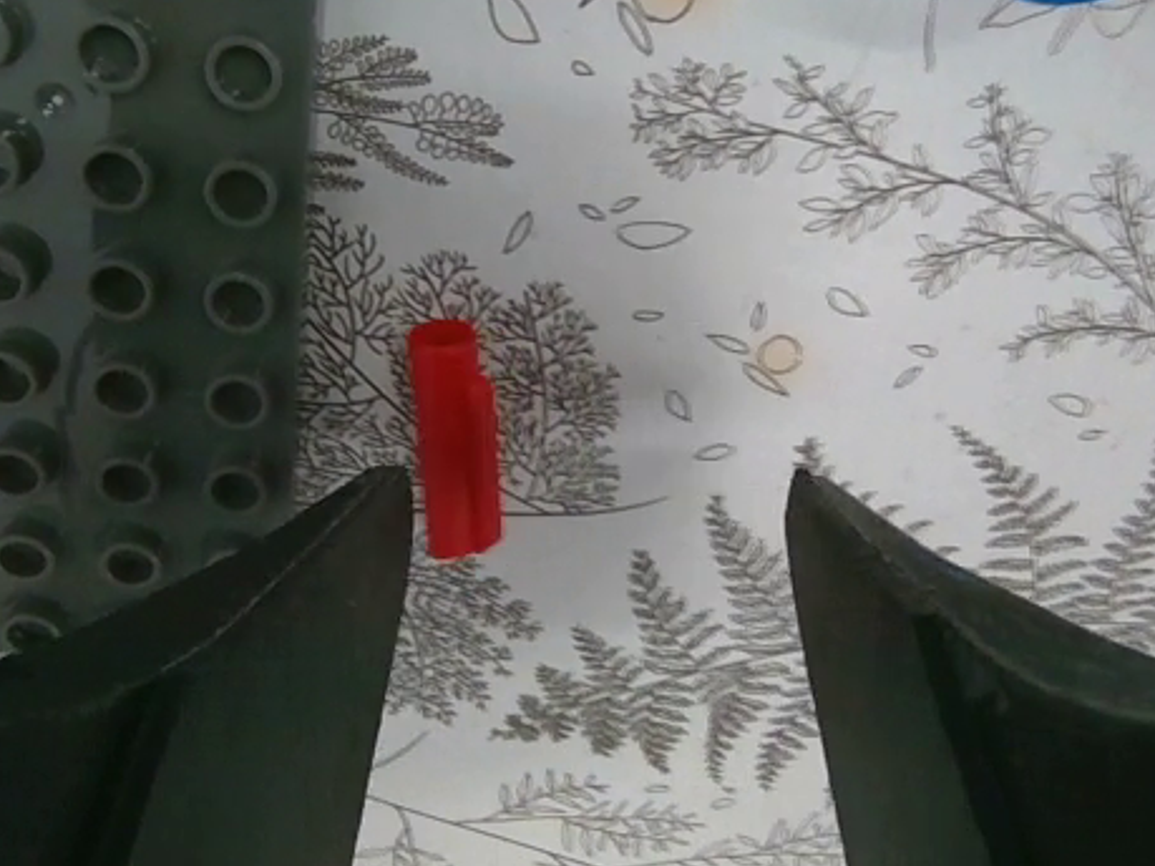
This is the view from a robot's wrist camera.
**Question:** Find a dark grey studded plate and give the pixel.
**Answer:** (49, 215)

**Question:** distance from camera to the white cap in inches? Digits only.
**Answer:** not found

